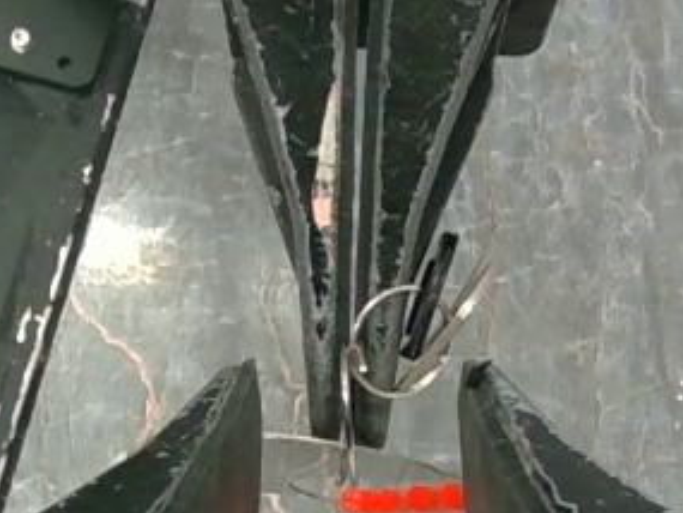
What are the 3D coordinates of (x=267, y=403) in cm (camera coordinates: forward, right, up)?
(46.2, -3.3, -6.6)

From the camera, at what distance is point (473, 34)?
0.144 meters

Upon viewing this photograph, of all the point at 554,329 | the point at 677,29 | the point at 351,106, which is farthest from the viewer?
the point at 677,29

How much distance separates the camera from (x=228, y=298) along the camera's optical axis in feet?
1.541

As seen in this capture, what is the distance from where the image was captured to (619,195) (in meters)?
0.513

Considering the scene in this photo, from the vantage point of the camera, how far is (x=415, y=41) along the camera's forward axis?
14.5 centimetres

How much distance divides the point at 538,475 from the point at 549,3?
11.6cm

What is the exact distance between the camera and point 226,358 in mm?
463

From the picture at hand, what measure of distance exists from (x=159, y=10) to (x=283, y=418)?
0.658ft

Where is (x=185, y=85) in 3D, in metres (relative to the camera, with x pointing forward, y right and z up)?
(0.489, -0.072, 0.080)

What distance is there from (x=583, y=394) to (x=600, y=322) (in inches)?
1.43

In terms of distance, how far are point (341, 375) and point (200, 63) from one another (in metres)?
0.353

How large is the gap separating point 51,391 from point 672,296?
0.296 metres

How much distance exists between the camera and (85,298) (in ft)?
1.507

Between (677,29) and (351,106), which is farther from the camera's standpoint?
(677,29)

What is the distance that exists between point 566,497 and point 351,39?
77 millimetres

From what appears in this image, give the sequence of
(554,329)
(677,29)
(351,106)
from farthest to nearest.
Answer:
(677,29)
(554,329)
(351,106)

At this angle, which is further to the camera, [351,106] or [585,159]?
[585,159]

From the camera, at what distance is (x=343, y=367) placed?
0.163 metres

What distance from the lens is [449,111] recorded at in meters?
0.149

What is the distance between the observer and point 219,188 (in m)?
0.480

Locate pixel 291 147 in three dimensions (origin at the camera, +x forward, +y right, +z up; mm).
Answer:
(151, -7, 16)
